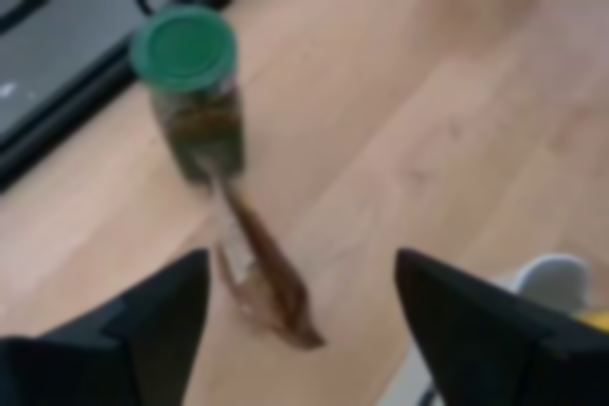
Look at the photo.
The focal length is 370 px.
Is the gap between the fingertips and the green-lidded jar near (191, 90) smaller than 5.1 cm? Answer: nope
